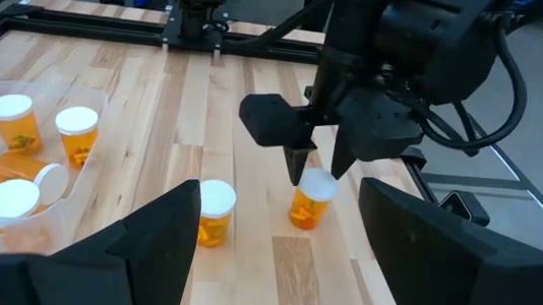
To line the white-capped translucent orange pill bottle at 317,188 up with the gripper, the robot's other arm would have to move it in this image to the left.
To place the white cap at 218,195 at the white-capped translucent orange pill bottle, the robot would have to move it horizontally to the right in the image.
